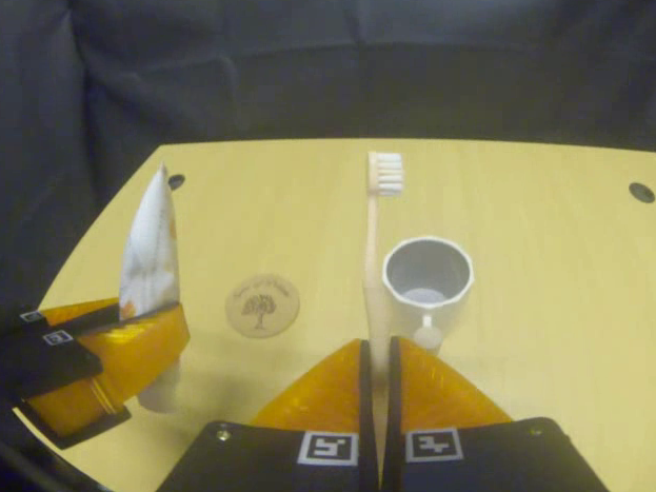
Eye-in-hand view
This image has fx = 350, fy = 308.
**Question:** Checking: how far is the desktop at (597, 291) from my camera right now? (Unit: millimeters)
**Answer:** Maybe 290 mm.

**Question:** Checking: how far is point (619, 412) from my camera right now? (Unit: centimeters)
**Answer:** Depth: 19.4 cm.

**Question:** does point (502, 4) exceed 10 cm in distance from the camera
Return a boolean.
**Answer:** true

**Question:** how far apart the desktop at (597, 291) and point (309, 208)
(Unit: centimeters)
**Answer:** ~39.5 cm

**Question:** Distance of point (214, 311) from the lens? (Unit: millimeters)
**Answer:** Looks like 378 mm.

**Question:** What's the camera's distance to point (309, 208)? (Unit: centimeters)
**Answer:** Point (309, 208) sits about 47.0 cm away.

